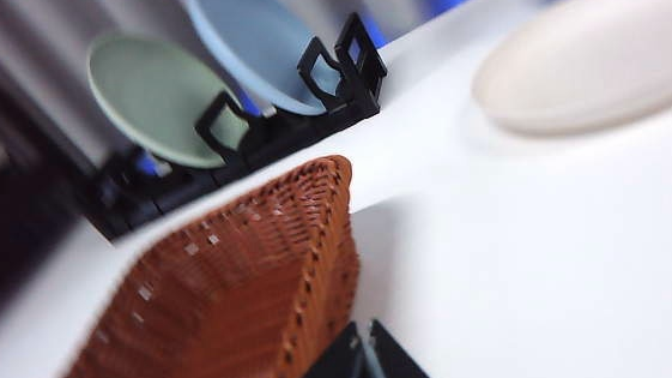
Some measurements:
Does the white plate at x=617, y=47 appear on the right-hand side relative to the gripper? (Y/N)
Y
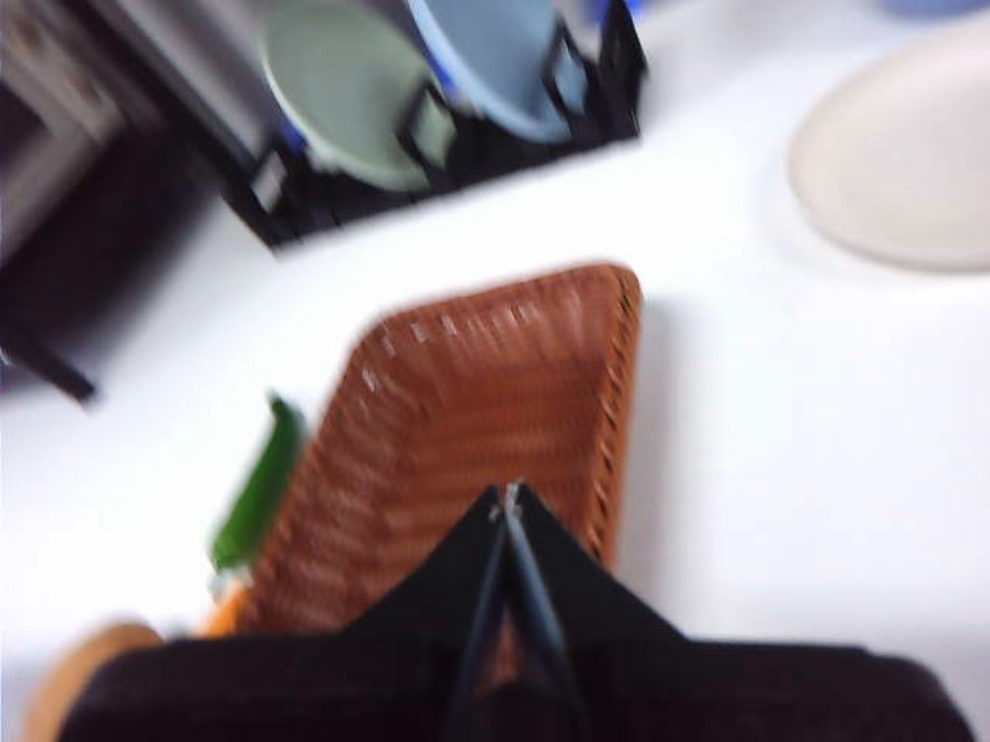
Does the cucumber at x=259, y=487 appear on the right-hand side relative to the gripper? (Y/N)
N
